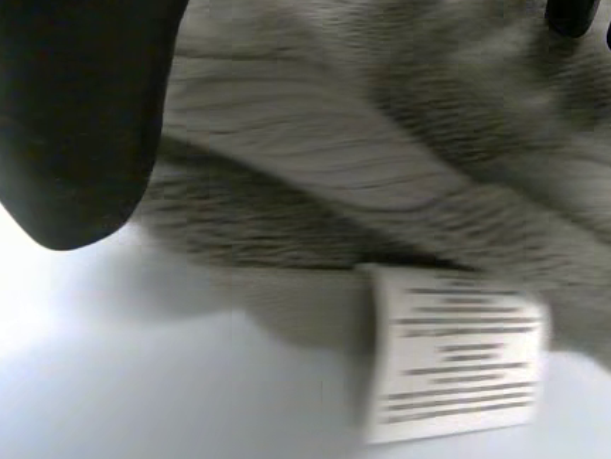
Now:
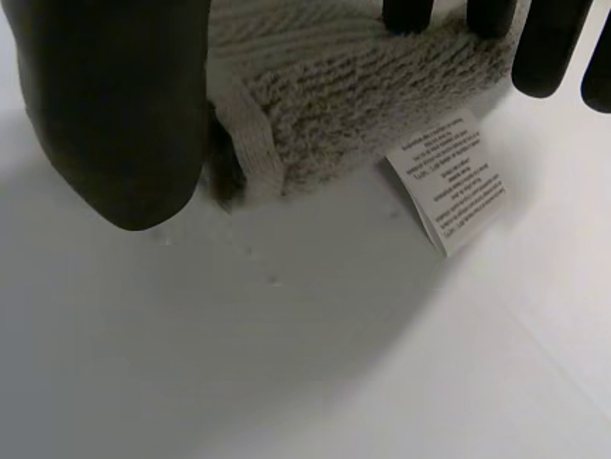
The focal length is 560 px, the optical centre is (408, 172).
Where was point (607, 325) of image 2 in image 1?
out of view
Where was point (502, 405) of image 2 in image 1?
out of view
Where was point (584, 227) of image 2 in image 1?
out of view
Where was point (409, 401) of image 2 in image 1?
out of view
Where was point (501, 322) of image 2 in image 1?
out of view
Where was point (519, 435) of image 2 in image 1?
out of view
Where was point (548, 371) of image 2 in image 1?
out of view
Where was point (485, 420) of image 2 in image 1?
out of view
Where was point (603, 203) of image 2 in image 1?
out of view
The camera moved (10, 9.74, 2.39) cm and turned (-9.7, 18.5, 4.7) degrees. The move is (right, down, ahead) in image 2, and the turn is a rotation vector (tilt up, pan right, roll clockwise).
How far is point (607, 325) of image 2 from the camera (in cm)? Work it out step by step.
In image 1: out of view, so can't triangulate
Depth by eye ≈ 26.3 cm
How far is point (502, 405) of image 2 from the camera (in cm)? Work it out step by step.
In image 1: out of view, so can't triangulate
Depth by eye ≈ 21.5 cm
